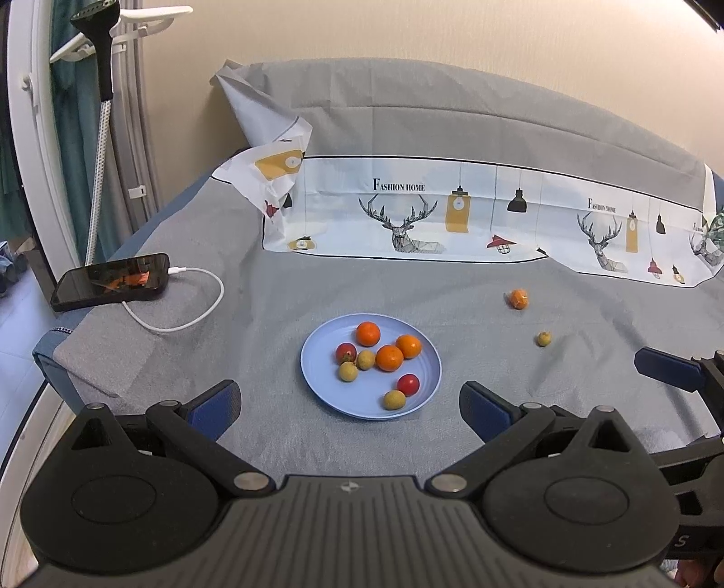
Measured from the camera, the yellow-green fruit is 52.5 cm away.
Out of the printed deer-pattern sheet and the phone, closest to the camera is the phone.
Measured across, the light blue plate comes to 19.7 cm.
